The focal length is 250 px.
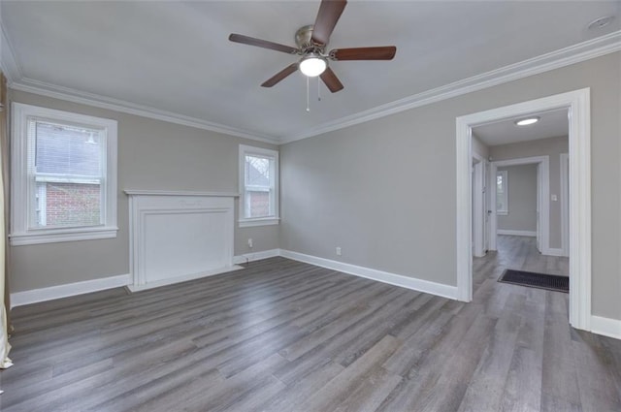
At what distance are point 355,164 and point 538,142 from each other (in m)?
4.69

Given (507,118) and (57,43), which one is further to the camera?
(507,118)

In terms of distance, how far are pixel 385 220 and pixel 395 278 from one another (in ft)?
2.74

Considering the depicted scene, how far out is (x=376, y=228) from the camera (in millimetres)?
3824

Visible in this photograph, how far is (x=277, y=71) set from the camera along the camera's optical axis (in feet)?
8.73

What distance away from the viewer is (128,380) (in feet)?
5.55

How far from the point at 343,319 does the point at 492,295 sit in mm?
2066

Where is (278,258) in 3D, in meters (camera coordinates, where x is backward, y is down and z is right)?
(-5.22, 1.08, -0.65)

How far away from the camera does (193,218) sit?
13.7 feet

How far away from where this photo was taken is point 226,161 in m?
4.66

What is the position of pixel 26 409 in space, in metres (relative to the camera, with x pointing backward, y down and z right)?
(-1.45, 1.17, -1.62)

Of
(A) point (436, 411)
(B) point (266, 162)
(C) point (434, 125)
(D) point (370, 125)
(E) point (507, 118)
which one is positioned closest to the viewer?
(A) point (436, 411)

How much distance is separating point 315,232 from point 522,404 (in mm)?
3532

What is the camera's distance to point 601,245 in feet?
7.36

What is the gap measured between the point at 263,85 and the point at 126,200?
2679 millimetres

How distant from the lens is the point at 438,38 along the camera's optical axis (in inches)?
83.6

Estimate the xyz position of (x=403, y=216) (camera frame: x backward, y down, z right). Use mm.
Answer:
(-3516, 148, 1288)

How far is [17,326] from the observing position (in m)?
2.38

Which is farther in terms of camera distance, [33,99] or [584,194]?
[33,99]

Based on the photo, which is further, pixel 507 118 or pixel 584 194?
pixel 507 118

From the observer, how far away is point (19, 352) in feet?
6.51

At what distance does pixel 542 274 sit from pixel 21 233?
710 centimetres

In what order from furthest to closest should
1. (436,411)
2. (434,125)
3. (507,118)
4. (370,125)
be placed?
(370,125), (434,125), (507,118), (436,411)
